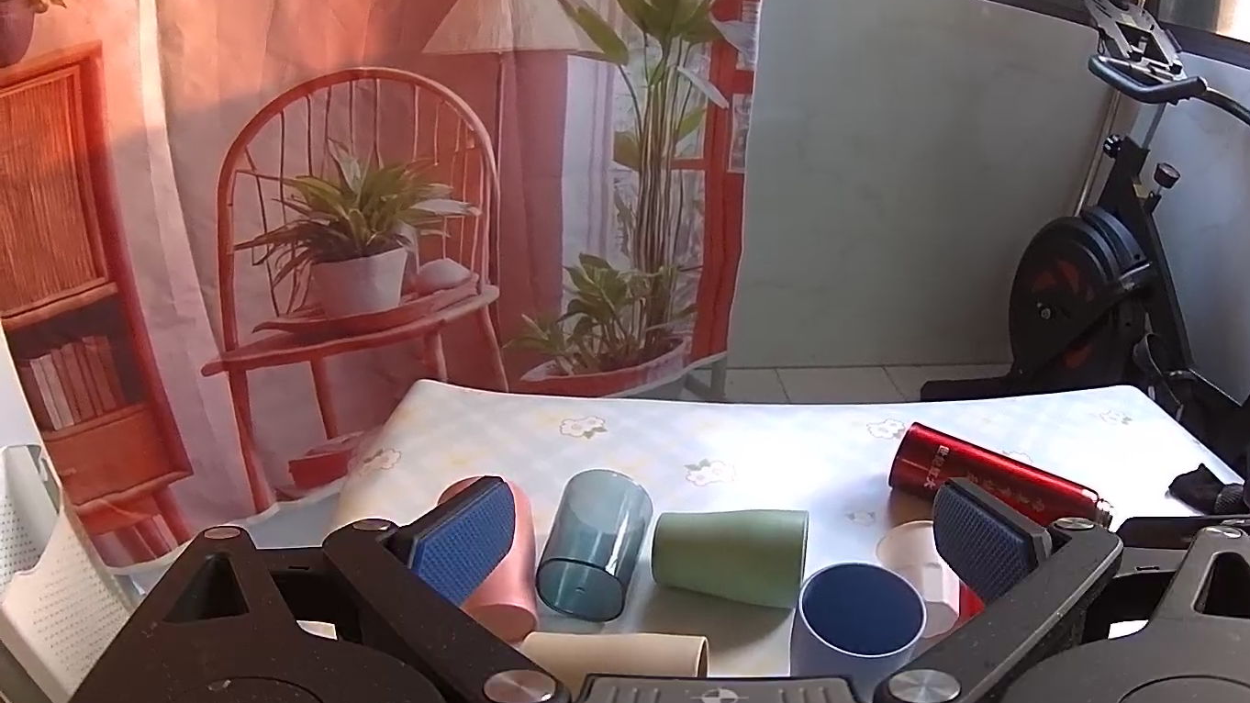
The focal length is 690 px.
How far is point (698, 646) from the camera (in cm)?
34.2
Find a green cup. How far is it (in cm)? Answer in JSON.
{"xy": [746, 558], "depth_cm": 43.0}
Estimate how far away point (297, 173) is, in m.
0.71
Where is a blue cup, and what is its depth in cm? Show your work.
Position in the image: (594, 545)
Opposite edges: (551, 530), (638, 558)
Size in the image = √((638 − 551)² + (558 − 530)²) = 91 px
Actual size ≈ 6.0 cm
Distance = focal length × actual size / size in the image = 690 × 6.0 / 91 = 45.5 cm
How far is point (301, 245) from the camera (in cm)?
74.6
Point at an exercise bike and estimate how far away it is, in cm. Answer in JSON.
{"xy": [1093, 296], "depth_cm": 131.3}
